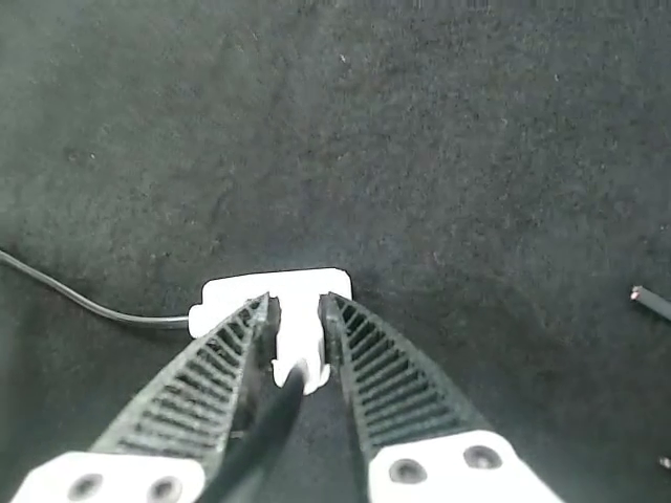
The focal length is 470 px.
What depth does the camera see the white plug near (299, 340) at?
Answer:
About 125 mm from the camera.
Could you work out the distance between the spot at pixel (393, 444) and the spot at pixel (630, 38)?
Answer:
The distance is about 183 mm.
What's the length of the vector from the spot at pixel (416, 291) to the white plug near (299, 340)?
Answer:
67 mm
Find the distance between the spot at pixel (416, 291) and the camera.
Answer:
It's roughly 179 mm from the lens.
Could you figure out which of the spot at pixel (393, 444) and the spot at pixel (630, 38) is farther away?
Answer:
The spot at pixel (630, 38) is the farther one.
